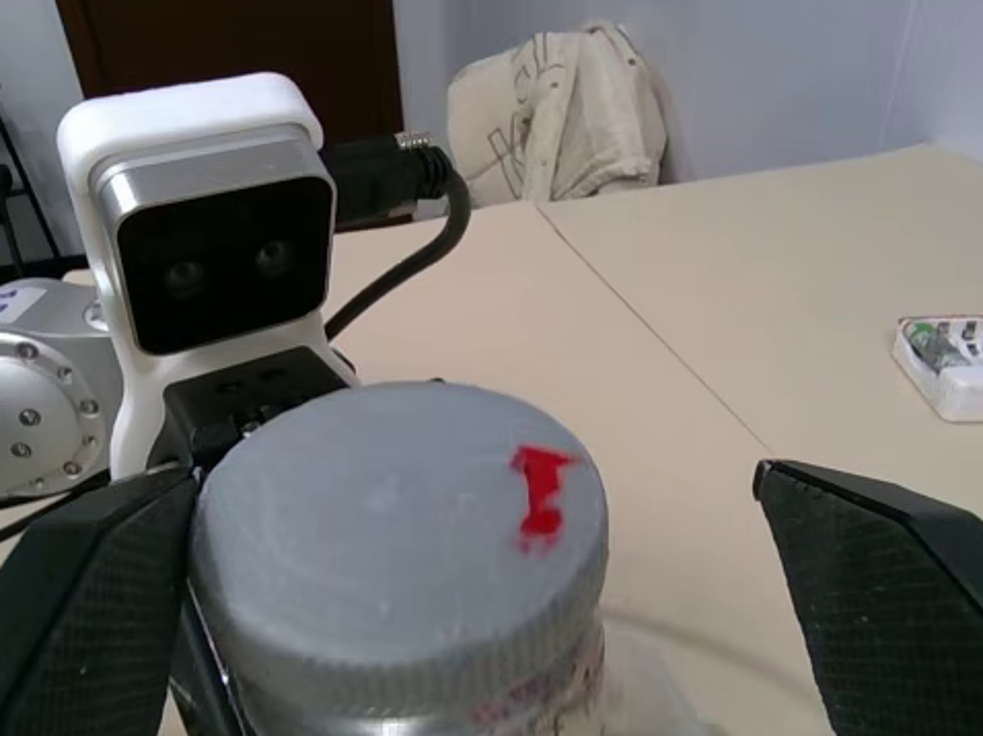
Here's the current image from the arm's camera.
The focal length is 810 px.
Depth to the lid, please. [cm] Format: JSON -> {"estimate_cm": 9.1}
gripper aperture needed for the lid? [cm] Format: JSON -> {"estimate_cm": 4.8}
